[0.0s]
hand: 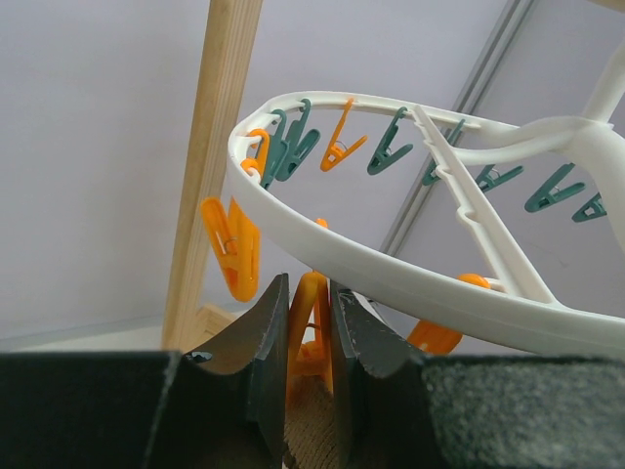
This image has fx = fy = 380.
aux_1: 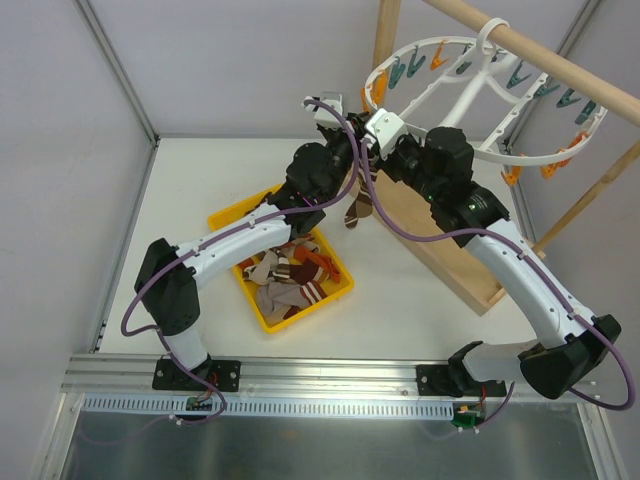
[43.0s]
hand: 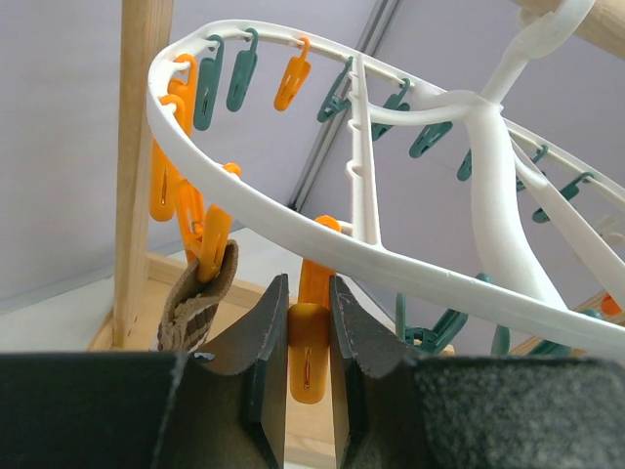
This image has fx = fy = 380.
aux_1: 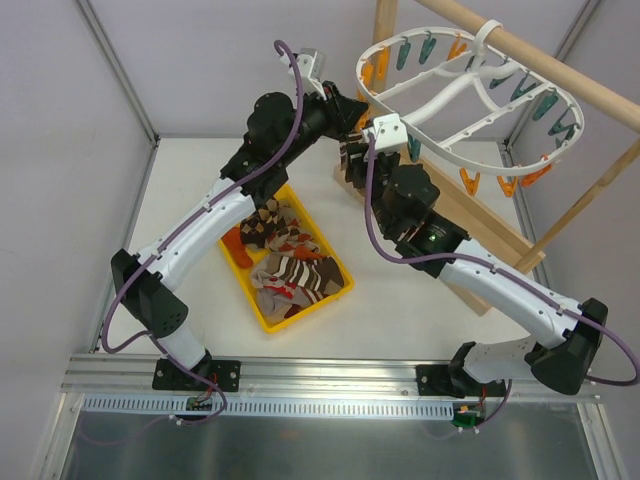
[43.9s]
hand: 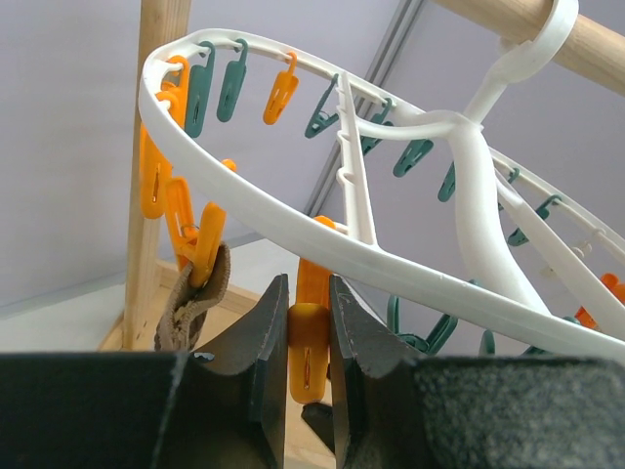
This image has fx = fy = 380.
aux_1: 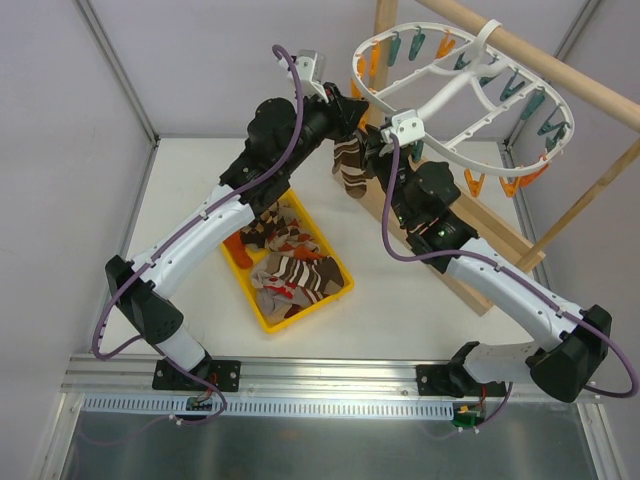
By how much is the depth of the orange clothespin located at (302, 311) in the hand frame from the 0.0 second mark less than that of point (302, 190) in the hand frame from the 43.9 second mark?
75.8 cm
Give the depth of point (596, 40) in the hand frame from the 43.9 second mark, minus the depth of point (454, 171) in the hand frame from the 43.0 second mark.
-43.5 cm
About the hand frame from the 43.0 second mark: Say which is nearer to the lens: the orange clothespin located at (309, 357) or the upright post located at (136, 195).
the orange clothespin
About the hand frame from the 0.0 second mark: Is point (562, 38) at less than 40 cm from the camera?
no
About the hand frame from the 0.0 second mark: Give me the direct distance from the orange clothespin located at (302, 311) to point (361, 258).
approx. 2.7 cm
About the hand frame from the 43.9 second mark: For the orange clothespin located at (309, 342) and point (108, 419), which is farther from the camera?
the orange clothespin located at (309, 342)
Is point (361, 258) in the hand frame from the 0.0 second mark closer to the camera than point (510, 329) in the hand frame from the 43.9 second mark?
yes
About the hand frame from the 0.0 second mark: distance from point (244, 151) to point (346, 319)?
approx. 12.6 cm
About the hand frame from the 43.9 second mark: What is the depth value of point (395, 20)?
approx. 69.8 cm
